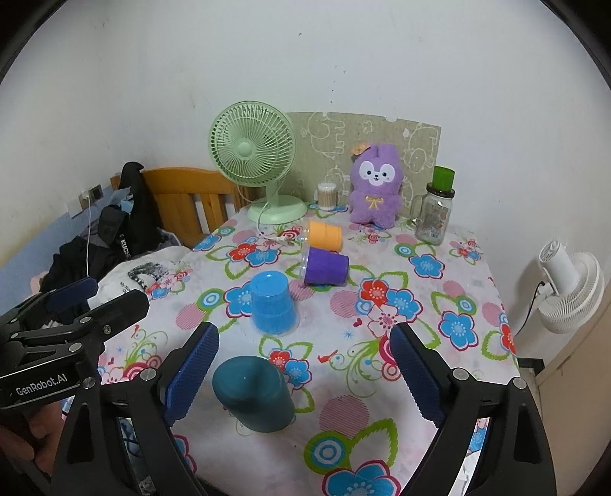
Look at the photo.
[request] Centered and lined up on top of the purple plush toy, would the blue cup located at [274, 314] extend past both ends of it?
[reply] no
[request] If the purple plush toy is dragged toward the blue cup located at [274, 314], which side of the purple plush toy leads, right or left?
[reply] left
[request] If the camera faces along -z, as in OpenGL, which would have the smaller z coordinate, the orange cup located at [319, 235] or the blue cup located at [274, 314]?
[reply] the orange cup
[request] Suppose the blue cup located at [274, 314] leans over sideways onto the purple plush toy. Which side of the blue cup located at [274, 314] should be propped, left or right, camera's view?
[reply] right
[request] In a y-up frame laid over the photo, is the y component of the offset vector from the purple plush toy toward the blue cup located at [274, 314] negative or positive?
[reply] negative
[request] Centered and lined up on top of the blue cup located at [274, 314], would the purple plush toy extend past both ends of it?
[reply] yes
